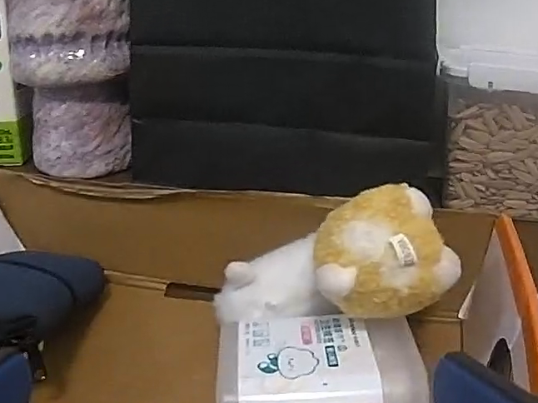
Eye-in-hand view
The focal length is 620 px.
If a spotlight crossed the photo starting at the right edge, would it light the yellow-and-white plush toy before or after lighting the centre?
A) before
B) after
A)
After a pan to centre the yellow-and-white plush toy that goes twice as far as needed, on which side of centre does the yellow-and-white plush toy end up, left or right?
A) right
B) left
B)
